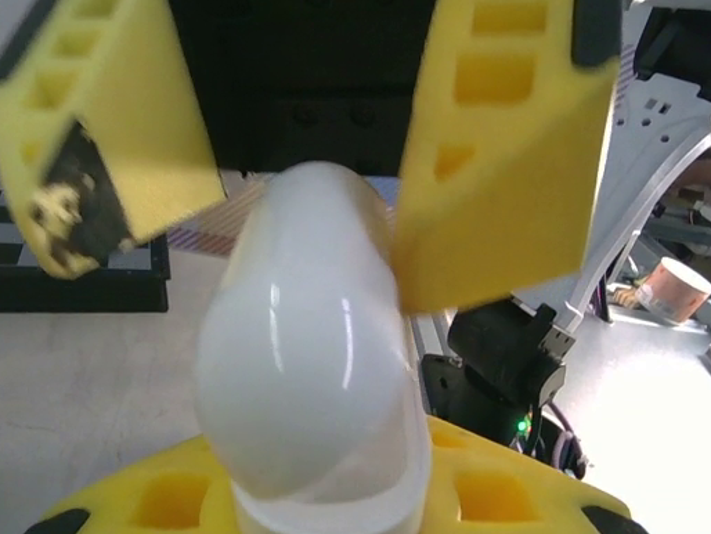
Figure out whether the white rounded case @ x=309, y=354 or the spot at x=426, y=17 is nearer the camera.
the white rounded case @ x=309, y=354
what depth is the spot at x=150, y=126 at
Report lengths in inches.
4.1 inches
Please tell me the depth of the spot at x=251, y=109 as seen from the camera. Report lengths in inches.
5.6 inches
